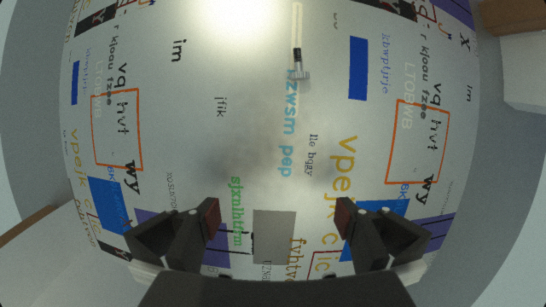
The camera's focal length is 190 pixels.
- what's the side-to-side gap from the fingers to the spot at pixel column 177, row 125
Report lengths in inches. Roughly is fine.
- 3 in to the left
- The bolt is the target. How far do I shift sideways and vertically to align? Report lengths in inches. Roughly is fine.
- 1 in to the right, 4 in up
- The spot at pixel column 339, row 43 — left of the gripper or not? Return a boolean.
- false
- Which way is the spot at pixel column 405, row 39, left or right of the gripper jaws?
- right
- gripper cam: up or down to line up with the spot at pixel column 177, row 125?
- up
